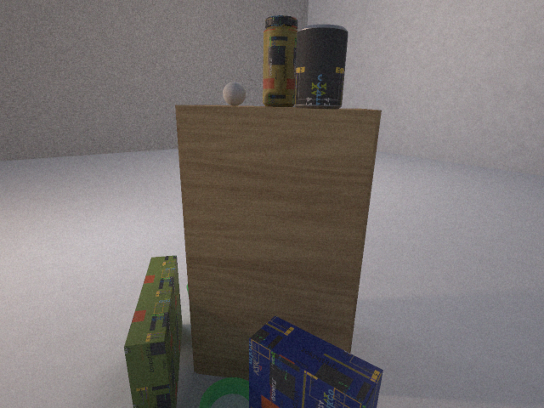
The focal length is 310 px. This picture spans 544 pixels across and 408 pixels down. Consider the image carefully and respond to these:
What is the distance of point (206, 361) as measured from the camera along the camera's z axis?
602 millimetres

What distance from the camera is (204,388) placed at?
22.93 inches

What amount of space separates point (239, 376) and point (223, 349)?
0.07 metres

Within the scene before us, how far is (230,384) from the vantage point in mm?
567

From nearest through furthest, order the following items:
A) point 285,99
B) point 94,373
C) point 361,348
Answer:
point 285,99 < point 94,373 < point 361,348

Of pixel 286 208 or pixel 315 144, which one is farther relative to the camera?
pixel 286 208

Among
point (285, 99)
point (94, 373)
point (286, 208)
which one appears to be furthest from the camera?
point (94, 373)

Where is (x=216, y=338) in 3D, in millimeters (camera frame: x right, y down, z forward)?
(-105, 255, 582)

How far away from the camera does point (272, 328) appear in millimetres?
450

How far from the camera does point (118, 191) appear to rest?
5.975ft

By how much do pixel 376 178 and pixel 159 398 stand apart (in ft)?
6.95

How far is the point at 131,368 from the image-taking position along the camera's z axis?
1.456 ft

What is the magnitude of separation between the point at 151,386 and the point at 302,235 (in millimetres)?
321

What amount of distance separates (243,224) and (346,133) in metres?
0.21

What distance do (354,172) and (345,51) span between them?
0.570 feet

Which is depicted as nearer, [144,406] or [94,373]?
[144,406]

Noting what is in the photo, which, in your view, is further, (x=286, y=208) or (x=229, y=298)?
(x=229, y=298)

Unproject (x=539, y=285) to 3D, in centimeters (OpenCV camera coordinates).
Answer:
(83.0, 25.2, 95.5)

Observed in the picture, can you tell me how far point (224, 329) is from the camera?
22.53 inches

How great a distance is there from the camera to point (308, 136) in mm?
446

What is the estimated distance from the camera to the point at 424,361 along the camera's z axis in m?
0.66

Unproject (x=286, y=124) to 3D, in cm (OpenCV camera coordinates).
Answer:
(2.2, -11.5, 44.5)

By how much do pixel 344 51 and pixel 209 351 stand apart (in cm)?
57.1
